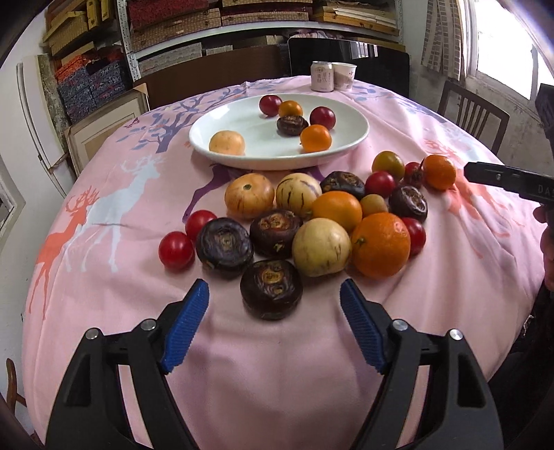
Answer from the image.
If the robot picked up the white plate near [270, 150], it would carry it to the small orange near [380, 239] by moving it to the right in the frame.
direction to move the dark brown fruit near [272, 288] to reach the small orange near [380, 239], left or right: right
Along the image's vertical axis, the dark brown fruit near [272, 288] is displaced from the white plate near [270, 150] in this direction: down.
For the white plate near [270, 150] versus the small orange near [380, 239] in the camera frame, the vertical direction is up.
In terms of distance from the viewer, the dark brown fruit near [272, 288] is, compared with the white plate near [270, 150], closer.
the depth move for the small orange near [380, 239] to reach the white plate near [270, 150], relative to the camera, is farther
